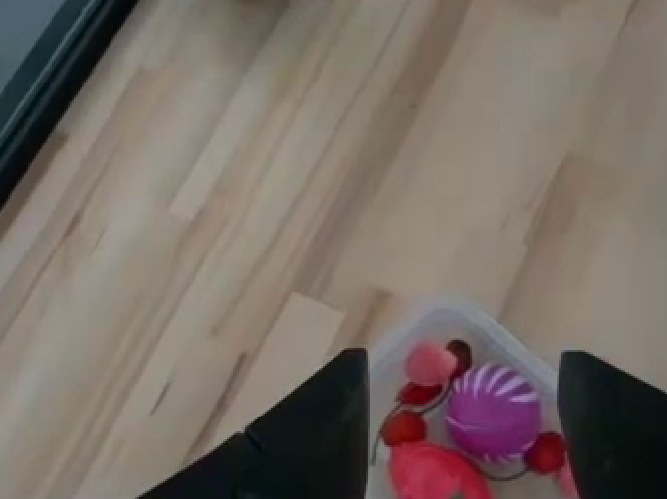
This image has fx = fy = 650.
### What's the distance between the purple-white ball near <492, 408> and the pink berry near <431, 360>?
around 47 mm

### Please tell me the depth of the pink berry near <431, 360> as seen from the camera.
around 375 mm

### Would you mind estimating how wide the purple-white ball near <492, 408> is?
around 51 mm

